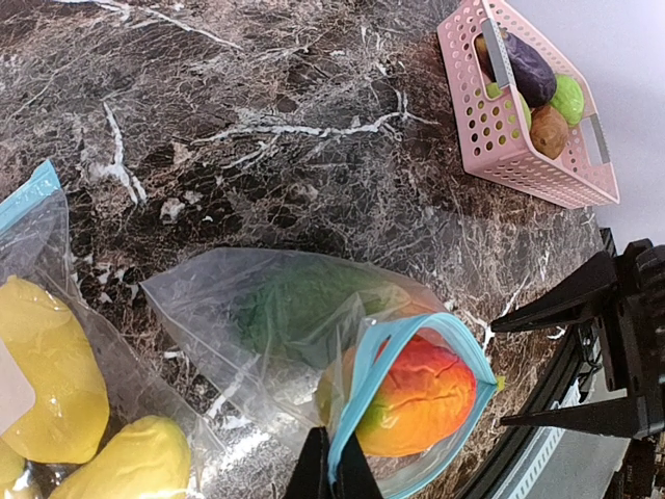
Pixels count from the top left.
Question: does pixel (596, 142) sit closer to the lens than pixel (144, 311) does
Answer yes or no.
Answer: No

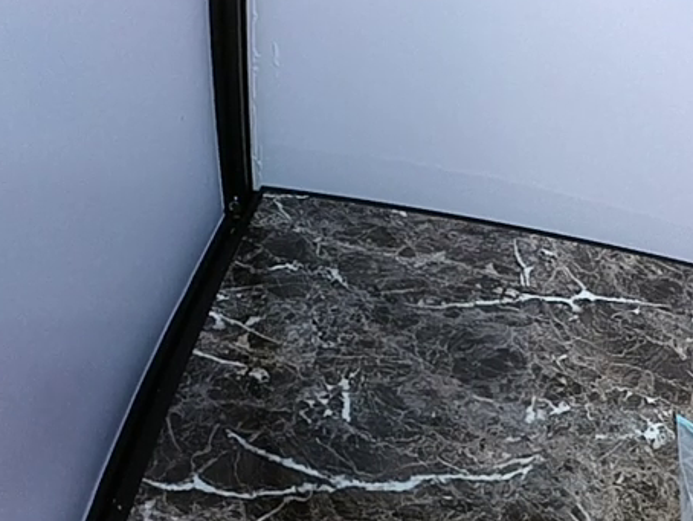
Question: does pixel (342, 152) sit closer to the lens than pixel (328, 443) does
Answer yes or no.
Answer: No

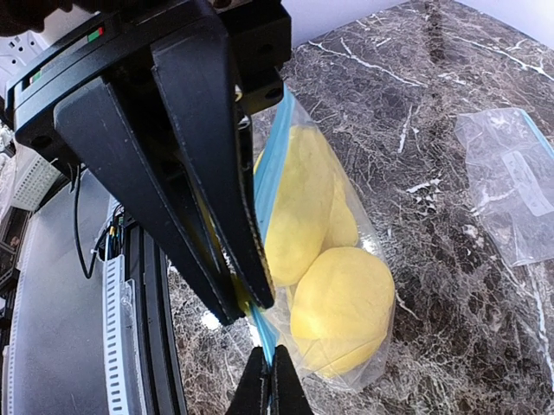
Question: does pixel (435, 296) sit closer to the lens than pixel (21, 115) does
Answer yes or no.
Answer: No

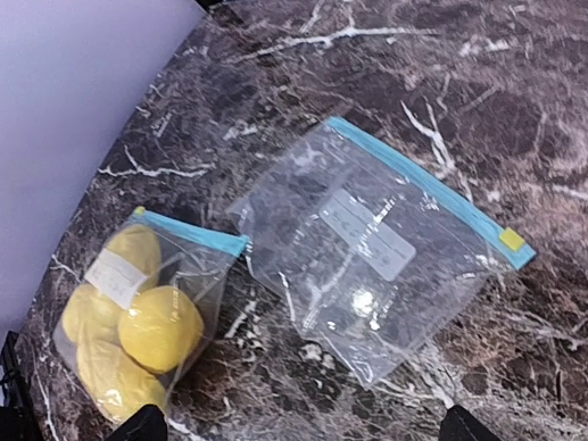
Question: does pixel (493, 59) sit closer to the lens than pixel (512, 330) does
Answer yes or no.
Answer: No

